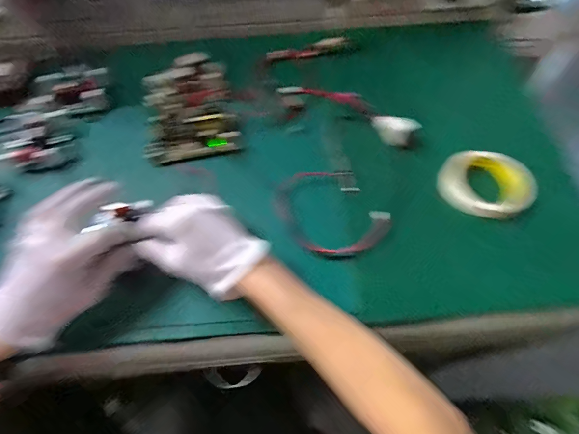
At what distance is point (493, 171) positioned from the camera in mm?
449

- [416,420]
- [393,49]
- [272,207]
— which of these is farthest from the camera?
[393,49]

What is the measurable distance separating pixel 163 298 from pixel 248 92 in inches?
13.94

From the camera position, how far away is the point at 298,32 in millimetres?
630

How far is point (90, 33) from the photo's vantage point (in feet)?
2.408

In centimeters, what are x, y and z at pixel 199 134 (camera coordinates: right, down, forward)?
(-13.1, -12.0, 49.7)

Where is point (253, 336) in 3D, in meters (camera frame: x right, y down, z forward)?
(-0.042, 0.136, 0.392)

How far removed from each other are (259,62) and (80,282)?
45.0 centimetres

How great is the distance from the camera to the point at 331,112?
1.789 feet

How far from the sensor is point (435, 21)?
66.3 cm

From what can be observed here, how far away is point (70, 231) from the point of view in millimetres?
351

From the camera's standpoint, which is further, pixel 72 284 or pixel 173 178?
pixel 173 178

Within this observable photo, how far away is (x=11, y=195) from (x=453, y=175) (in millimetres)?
626

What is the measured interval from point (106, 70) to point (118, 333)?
439 millimetres

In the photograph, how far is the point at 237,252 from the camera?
0.359 m

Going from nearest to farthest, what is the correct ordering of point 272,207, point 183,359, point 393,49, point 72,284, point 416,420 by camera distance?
point 416,420 → point 72,284 → point 183,359 → point 272,207 → point 393,49

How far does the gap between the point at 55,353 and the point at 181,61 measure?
46.6 cm

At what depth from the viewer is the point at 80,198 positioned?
364mm

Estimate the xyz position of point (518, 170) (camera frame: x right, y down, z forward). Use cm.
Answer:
(30.1, -6.1, 44.3)

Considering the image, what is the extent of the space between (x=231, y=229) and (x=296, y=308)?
0.115 metres

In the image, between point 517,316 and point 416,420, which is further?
point 517,316

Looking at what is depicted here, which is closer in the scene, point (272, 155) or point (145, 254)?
point (145, 254)

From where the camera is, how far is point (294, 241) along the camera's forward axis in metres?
0.459
